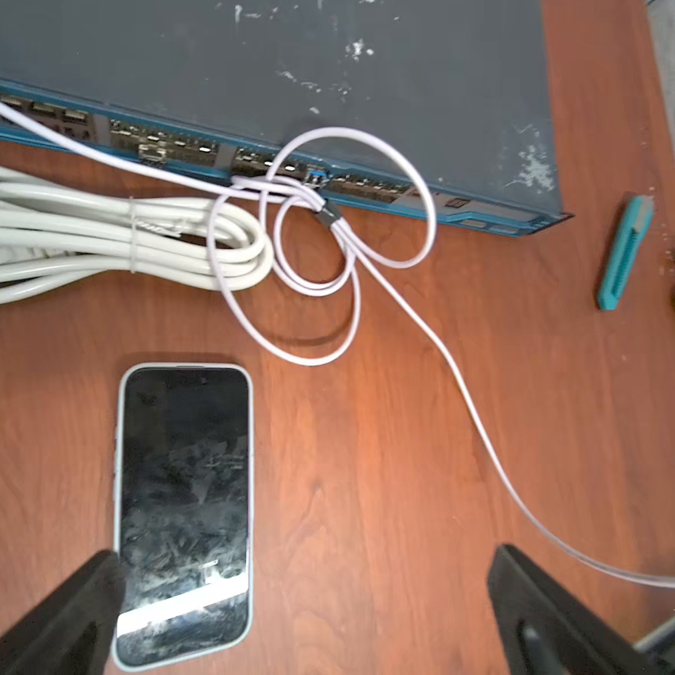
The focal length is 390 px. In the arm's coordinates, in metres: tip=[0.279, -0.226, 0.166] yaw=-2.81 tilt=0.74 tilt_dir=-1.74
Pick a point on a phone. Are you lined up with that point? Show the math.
Phone: pixel (185, 510)
Spot straight below the gripper: (211, 475)
Gap right in the image ~ -0.013 m
Gap up in the image ~ -0.018 m
Image right, in the arm's axes = (cos(yaw), sin(yaw)) = (cos(-2.81), sin(-2.81)) = (-0.946, -0.326)
Image up, in the arm's axes = (-sin(yaw), cos(yaw)) = (0.326, -0.946)
Move = gap right * image right + gap up * image up = -0.013 * (-0.946, -0.326) + (-0.018) * (0.326, -0.946) = (0.006, 0.021) m
Target = tip + move = (0.279, -0.226) + (0.006, 0.021) = (0.285, -0.205) m
Length of the move = sqrt(0.006**2 + 0.021**2) = 0.022 m
Lined up (within 0.02 m)? 0.022 >= 0.02, so no
